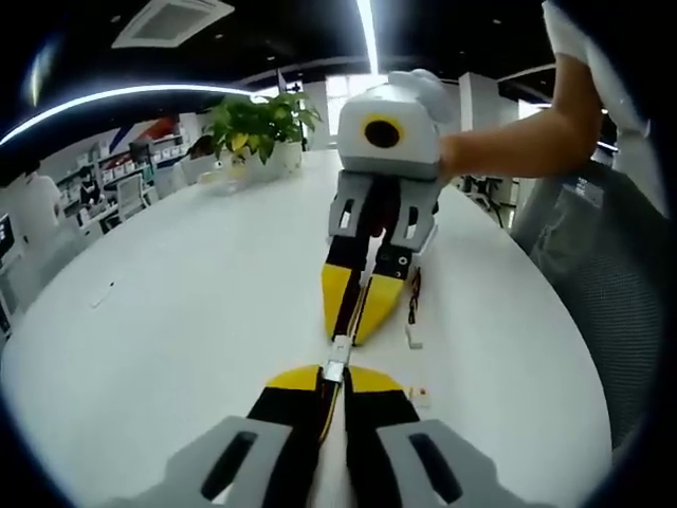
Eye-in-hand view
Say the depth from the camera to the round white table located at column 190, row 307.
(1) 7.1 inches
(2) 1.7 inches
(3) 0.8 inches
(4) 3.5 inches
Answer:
(1)
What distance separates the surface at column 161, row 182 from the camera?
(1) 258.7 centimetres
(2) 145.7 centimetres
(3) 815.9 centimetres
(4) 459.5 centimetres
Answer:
(2)
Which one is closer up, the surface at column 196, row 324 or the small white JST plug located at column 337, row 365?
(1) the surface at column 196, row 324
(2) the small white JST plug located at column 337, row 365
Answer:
(2)
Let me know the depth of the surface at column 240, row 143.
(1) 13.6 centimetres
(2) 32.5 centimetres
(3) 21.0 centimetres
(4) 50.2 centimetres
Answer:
(4)
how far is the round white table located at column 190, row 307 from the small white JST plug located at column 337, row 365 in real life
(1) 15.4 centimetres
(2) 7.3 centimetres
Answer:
(1)
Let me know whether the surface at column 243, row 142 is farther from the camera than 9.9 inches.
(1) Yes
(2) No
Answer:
(1)
